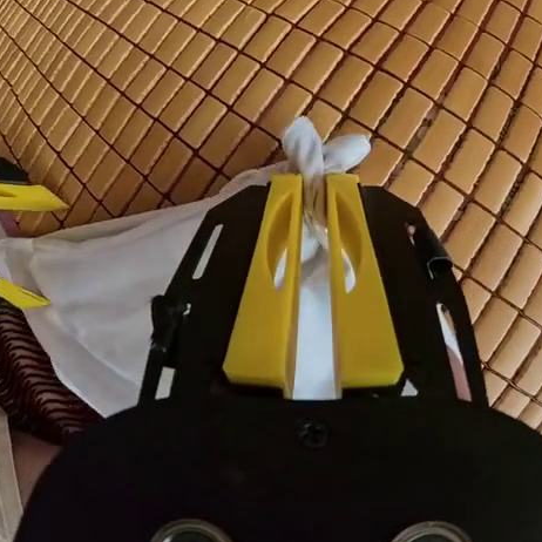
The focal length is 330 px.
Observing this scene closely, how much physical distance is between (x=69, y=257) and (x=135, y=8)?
227 millimetres

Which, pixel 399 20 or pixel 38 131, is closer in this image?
pixel 399 20

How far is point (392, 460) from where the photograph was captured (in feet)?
0.158

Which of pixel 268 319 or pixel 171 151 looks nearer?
pixel 268 319

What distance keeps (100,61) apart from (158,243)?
18.2cm

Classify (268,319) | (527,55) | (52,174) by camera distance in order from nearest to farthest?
(268,319) < (527,55) < (52,174)

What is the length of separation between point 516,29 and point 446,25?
6.0cm

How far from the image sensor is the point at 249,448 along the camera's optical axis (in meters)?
0.053

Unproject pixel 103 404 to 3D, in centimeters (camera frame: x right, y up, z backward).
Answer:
(-13.3, -11.3, -24.6)

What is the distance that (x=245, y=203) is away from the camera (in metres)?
0.100

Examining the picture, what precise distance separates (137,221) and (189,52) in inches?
5.35

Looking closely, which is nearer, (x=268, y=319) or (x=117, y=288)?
(x=268, y=319)

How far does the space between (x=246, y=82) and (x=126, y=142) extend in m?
0.107

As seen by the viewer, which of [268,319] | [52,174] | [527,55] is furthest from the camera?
[52,174]

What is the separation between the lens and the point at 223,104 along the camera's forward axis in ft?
0.688

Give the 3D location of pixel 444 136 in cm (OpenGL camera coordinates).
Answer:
(11.0, 8.1, -17.6)

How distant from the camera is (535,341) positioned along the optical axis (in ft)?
0.573

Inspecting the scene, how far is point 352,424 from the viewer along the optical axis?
0.175ft

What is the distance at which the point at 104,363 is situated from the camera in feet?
0.817

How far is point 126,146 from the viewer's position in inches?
9.13

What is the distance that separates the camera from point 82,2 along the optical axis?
0.784 ft

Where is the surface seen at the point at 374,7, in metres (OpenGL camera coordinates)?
(0.073, 0.187, -0.176)

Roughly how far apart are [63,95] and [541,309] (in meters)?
0.425
